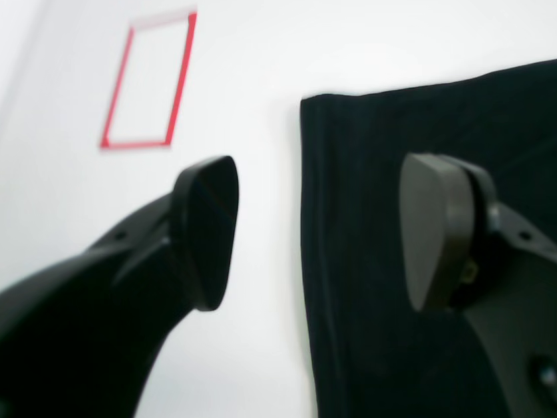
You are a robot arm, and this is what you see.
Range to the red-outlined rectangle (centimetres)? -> It's 38.8 centimetres away.
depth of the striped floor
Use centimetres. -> I can't answer that: there isn't a striped floor in the photo.
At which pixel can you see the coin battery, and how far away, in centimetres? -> I can't see the coin battery here.
